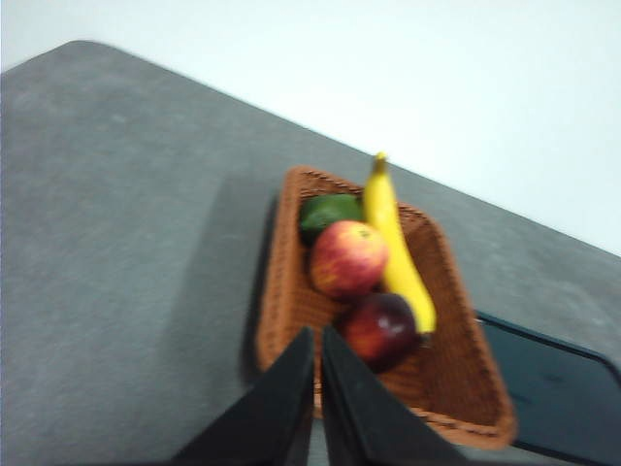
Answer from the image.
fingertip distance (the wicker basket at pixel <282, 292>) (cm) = 19.5
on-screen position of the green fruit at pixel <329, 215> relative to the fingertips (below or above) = above
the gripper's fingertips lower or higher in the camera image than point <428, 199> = lower
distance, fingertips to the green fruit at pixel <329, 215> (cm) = 31.9
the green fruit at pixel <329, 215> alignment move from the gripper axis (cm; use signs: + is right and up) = [1.0, -6.5]
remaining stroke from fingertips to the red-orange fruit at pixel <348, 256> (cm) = 24.3
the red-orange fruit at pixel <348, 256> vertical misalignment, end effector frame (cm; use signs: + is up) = -8.0
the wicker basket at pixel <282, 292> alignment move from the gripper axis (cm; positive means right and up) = [-2.6, -7.9]
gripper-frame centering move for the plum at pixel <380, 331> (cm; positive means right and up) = [4.6, -11.4]
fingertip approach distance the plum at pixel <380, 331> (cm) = 17.9
